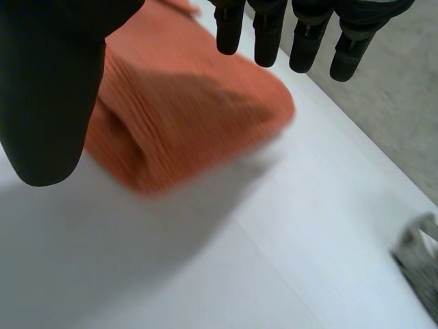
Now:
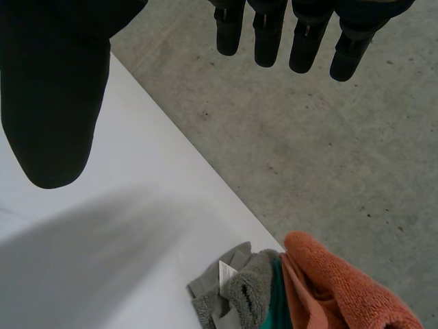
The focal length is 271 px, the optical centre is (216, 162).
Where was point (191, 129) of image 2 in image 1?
[336, 89]
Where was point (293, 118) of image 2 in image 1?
out of view
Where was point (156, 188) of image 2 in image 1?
[329, 149]
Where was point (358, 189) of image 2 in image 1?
out of view
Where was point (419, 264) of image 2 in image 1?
out of view
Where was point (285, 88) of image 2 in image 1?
out of view
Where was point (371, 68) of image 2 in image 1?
out of view
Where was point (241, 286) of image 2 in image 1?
out of view
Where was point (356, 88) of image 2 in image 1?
out of view
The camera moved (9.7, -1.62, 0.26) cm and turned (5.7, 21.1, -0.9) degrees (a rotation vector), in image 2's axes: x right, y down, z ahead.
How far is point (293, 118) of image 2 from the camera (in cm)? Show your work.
In image 1: out of view, so can't triangulate
Depth ≈ 62.3 cm
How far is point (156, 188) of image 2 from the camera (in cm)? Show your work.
In image 1: (329, 149)
Lens distortion: small
Corrected for the turn = (329, 149) rotated by (-5.7, -21.1, 0.9) degrees = (223, 177)
Parallax in x = 223 - 156 = 67 px
Pixels from centre = 223 - 216 = 7 px
Depth = (focal length * move right - pixels from centre * move ahead) / parallax = (271 * 9.7 - 7 * 0.26) / 67 = (2628.7 - 1.82) / 67 = 2626.88 / 67 = 39.2 cm
